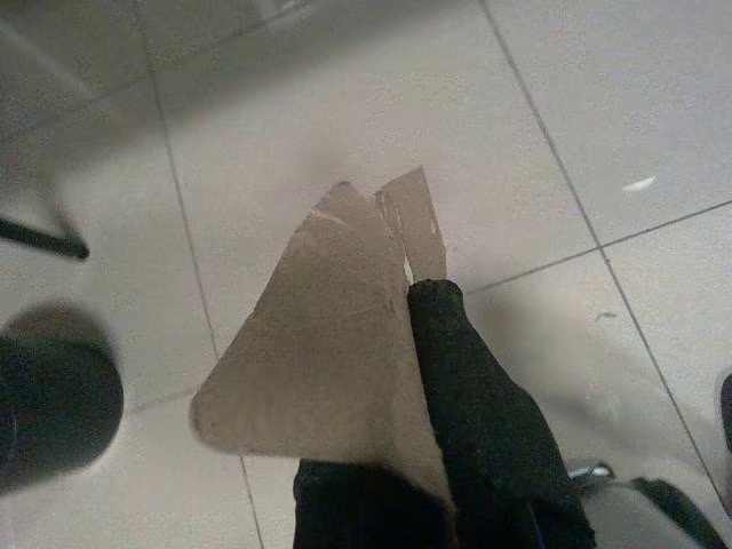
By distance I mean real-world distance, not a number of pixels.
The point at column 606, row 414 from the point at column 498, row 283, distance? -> 196 millimetres
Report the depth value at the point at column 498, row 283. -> 593 millimetres
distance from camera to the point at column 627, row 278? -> 564 millimetres
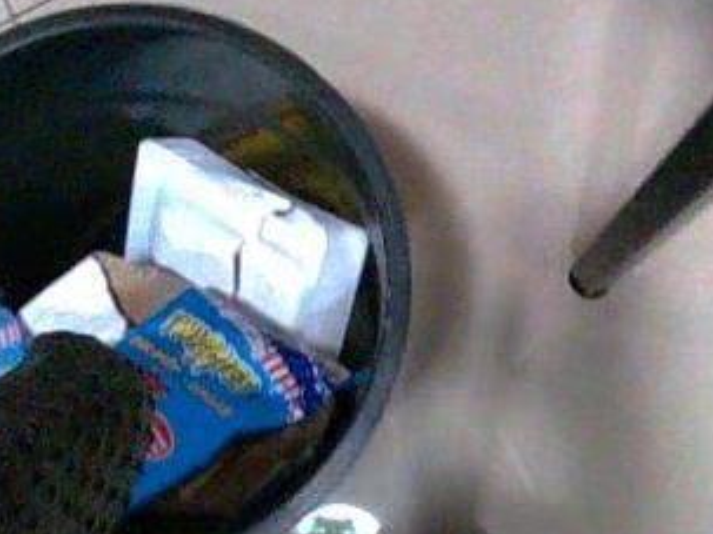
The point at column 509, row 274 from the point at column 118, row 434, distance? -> 546 millimetres
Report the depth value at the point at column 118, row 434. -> 93 millimetres
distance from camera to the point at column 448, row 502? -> 608 millimetres
